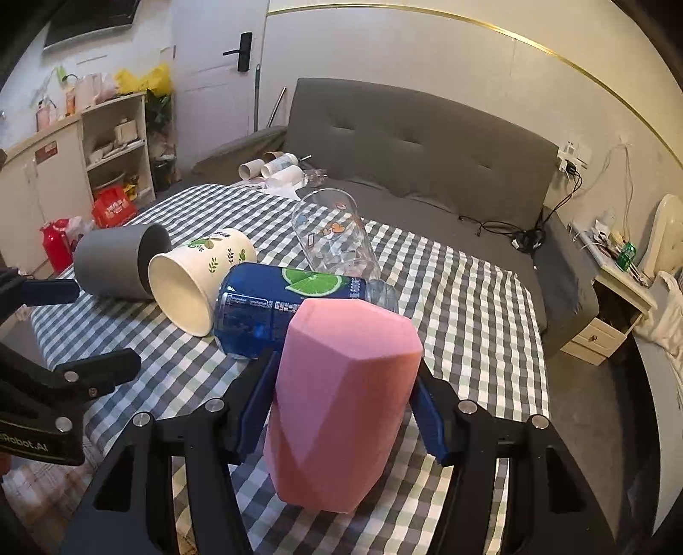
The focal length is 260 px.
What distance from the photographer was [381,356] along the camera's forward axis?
7.9 cm

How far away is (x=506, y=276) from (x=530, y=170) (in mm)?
801

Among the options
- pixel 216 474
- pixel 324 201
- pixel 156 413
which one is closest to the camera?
pixel 216 474

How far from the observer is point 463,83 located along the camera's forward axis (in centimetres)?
74.9

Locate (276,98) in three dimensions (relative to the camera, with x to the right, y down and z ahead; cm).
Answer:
(-33.8, -98.6, 109.1)

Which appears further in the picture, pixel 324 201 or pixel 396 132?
pixel 396 132

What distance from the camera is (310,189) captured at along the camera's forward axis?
94.2 cm

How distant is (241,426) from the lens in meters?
0.064

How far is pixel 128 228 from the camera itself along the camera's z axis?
0.599ft

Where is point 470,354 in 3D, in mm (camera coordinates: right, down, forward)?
(117, 61, 212)

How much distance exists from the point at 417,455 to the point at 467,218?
991mm

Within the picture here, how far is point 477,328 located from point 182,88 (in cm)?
215.8

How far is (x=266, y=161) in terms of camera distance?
1.030m

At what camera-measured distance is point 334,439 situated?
0.079 metres

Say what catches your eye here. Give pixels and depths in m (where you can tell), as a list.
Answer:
- grey cup (120,261): 0.167 m
- clear glass (333,235)
- checked table (470,299): 0.270 m
- white paper cup (201,278): 0.163 m
- blue bottle (273,308): 0.146 m

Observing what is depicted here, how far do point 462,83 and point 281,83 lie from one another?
0.876 meters

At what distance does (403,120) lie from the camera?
34.38 inches
